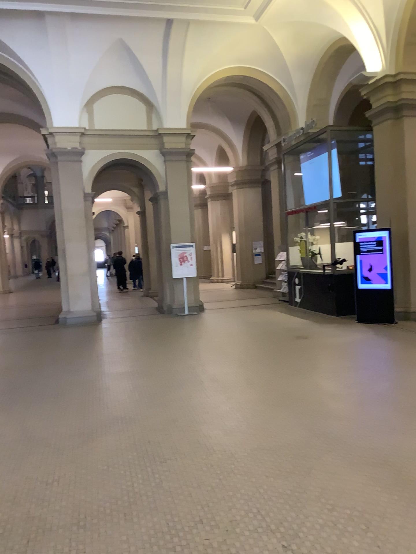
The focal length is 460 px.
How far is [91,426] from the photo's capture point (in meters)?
4.26

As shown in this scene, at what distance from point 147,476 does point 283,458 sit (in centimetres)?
100

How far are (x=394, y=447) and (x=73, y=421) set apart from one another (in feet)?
9.33

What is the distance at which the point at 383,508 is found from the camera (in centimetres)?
270

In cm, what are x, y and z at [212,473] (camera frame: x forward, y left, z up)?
(324, -4, -143)

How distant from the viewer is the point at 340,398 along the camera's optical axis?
15.0 ft

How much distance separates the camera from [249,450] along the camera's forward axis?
11.7 feet

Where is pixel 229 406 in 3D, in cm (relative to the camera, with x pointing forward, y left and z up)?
(456, -22, -135)

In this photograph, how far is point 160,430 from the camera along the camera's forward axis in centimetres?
407

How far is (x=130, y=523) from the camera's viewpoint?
271cm

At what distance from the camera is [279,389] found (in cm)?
494

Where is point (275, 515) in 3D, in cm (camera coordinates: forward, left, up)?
(270, -40, -144)

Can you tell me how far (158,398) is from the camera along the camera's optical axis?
4.93 metres

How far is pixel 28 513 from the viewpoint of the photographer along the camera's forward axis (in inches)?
113
